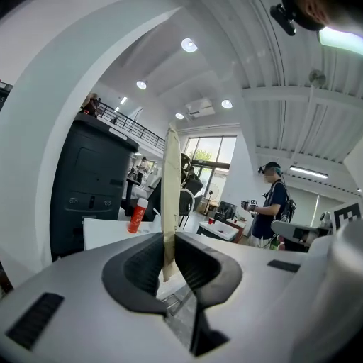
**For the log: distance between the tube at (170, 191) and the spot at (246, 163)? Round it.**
494cm

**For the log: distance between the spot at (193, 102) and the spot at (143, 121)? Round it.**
273cm

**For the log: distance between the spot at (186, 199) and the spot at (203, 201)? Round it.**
331cm

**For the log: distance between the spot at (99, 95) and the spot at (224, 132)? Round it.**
638cm

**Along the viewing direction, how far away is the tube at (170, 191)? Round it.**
11cm

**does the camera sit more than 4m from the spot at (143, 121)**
yes

